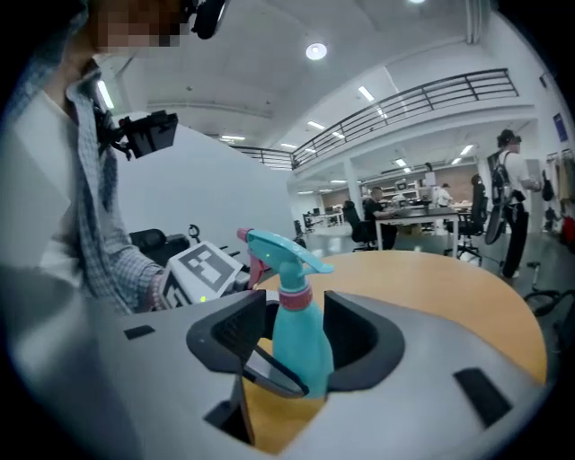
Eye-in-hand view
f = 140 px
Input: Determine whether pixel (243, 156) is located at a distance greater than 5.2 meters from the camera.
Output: No
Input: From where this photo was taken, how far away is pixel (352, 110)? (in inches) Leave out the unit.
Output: 120.8
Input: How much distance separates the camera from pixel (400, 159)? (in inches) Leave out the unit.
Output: 130.6
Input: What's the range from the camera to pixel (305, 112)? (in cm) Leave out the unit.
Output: 329.9
